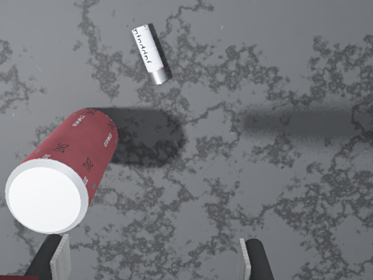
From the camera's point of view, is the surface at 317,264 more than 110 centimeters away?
no
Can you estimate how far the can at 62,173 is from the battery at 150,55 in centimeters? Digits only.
14.1
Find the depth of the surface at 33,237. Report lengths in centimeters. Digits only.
41.3
